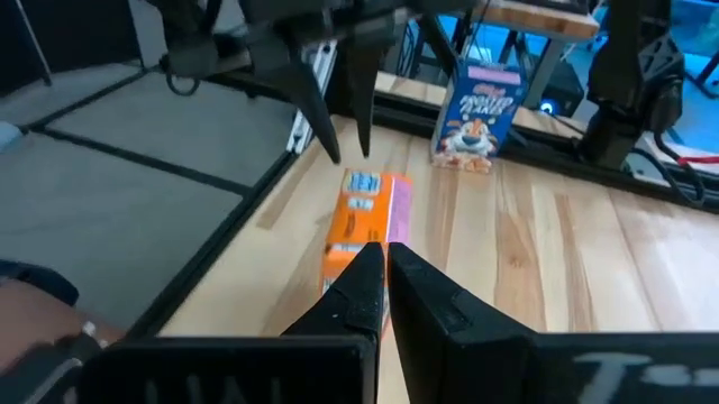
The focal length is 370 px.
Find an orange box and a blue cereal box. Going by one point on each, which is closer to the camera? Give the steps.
Orange box: pixel (371, 219), depth ~ 18.5 cm
Blue cereal box: pixel (485, 89), depth ~ 38.4 cm
Depths: 18.5 < 38.4
Answer: orange box
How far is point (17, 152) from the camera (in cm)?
161.6
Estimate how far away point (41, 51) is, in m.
2.13
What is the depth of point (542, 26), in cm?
121.7
